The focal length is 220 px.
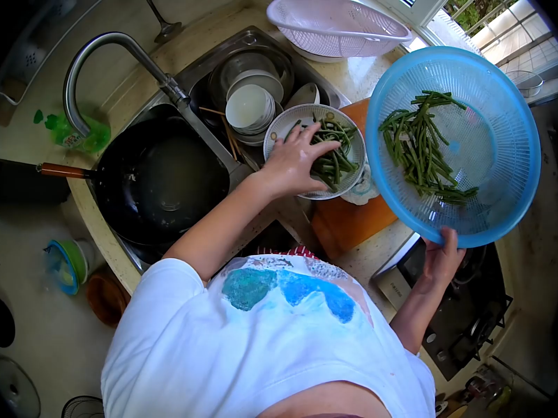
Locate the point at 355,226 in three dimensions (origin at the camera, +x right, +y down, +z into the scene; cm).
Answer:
(15.9, 3.5, 42.4)

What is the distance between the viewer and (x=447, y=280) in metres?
0.240

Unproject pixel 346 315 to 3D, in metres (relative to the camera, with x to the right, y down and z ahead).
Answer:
(0.082, 0.128, 0.226)

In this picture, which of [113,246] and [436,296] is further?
[113,246]

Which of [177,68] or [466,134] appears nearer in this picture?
[466,134]

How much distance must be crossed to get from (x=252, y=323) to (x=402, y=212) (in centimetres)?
27.3

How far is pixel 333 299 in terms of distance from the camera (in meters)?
0.252

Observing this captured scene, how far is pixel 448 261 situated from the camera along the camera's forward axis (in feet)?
0.779

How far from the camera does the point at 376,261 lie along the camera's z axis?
1.523 ft

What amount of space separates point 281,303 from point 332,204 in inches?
9.78

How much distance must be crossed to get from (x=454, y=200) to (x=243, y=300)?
39.3 cm

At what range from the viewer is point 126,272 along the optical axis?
455 millimetres

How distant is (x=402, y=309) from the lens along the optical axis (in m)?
0.312

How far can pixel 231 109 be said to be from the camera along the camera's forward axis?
48.2 cm

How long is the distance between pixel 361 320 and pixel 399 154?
0.949ft

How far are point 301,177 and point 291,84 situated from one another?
1.268ft

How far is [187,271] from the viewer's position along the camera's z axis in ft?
0.849

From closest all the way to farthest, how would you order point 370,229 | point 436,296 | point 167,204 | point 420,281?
point 436,296 < point 420,281 < point 370,229 < point 167,204

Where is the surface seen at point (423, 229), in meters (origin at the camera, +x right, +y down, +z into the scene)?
(0.227, 0.030, 0.281)

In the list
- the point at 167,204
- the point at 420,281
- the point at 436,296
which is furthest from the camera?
the point at 167,204

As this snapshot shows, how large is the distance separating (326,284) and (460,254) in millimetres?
221

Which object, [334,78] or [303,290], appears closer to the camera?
[303,290]

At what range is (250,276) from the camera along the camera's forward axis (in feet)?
0.847
